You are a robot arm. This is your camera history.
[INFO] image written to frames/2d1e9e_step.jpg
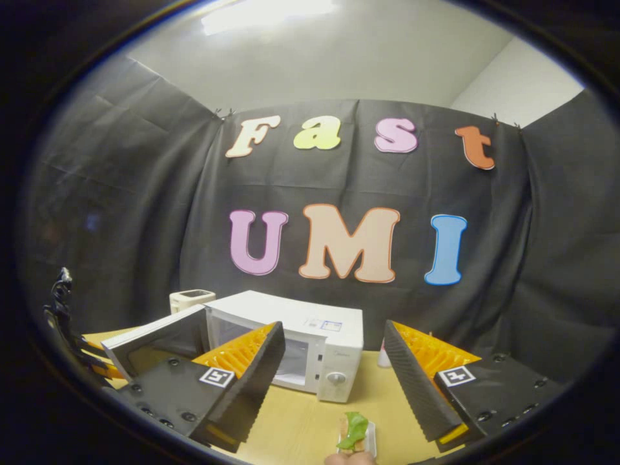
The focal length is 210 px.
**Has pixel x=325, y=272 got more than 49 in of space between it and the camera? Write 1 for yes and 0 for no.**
0

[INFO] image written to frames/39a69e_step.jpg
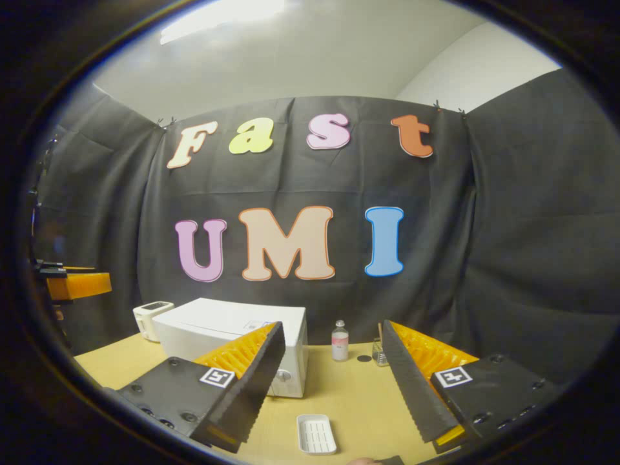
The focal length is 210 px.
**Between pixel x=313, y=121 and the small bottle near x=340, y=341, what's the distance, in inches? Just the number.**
43.0

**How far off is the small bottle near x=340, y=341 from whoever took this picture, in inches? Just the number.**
25.0

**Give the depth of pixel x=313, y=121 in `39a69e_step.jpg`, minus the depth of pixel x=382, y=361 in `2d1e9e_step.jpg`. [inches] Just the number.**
12.2

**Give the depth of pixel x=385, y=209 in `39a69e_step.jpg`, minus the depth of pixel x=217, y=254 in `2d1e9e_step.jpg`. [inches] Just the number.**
-4.9

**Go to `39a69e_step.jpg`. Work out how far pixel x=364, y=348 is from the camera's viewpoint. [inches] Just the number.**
28.5

